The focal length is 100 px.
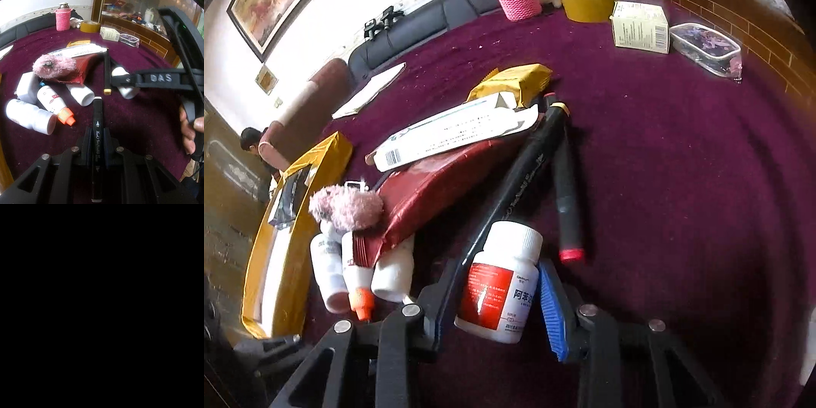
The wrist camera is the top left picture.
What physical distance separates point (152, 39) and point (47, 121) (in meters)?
1.11

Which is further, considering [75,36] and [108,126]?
[75,36]

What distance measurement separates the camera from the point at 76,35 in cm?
36.2

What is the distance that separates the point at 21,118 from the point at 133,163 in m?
0.14

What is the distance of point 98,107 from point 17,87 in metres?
0.19

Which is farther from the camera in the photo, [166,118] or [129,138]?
[166,118]

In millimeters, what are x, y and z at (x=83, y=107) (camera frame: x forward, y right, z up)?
(153, -29, -8)

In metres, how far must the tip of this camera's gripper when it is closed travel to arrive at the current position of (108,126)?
0.02

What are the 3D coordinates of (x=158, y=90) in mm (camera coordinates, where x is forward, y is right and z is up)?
(218, 147, 32)

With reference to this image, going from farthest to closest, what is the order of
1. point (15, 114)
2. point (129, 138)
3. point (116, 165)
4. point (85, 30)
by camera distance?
1. point (85, 30)
2. point (129, 138)
3. point (15, 114)
4. point (116, 165)

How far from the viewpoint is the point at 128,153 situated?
7.5cm

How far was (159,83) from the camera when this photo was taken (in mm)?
79

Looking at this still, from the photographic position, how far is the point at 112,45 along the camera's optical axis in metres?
0.33

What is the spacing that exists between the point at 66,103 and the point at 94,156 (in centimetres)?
9.4

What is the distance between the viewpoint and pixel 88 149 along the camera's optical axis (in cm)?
8.0

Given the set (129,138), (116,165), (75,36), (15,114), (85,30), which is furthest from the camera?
(85,30)

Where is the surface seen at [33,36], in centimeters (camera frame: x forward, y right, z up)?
(34.8, -38.3, 38.4)

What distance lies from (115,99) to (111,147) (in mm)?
103

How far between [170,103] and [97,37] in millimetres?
385

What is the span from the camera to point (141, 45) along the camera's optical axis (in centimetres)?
39.9

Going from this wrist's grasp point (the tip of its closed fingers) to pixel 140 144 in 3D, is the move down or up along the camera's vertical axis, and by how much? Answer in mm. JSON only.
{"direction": "down", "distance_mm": 24}

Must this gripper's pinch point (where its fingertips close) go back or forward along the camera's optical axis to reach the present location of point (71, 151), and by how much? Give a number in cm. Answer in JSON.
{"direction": "back", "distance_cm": 5.5}

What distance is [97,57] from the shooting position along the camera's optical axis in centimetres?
21.9

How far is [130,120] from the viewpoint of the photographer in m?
0.15

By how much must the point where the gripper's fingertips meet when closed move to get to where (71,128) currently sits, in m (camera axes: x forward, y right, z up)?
(0.000, -0.035, 0.003)

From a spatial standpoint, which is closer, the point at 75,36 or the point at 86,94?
the point at 86,94

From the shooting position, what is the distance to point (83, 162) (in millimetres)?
67
